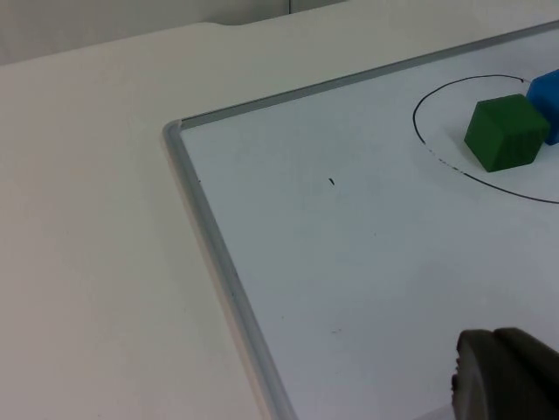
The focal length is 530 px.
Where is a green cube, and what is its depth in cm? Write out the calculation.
Position in the image: (507, 130)
Opposite edges: (500, 98), (514, 166)
Span in the image = sqrt((514 - 500)^2 + (166 - 98)^2) = 69 px
True span: about 6.6 cm
Depth = focal length * true span / span in the image = 530 * 6.6 / 69 = 50.7 cm
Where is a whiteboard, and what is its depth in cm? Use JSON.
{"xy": [368, 242], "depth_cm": 47.5}
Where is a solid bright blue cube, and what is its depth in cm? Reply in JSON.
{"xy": [542, 95], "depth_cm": 53.1}
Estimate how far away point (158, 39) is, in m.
0.707
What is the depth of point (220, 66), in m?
0.666
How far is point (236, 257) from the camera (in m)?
0.468
